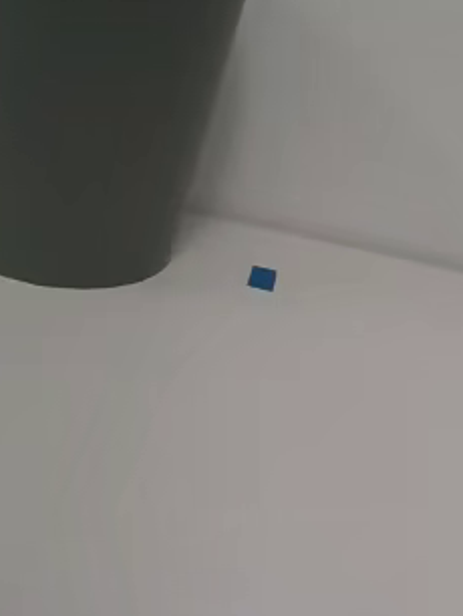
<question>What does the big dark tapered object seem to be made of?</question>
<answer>Probably plastic</answer>
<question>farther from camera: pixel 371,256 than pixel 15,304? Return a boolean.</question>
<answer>True</answer>
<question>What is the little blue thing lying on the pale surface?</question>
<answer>A small, flat blue square</answer>
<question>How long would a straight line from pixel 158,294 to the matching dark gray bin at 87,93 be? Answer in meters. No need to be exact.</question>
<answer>About 0.14 m, straight-line.</answer>
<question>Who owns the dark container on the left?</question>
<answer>I can't tell from the photo who owns it.</answer>
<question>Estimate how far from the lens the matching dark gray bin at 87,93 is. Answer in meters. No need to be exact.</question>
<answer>0.44 m from the camera.</answer>
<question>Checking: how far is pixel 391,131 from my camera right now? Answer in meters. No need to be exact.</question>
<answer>Maybe 0.63 m.</answer>
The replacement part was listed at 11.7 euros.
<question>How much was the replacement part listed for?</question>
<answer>It was listed at 11.7 euros.</answer>
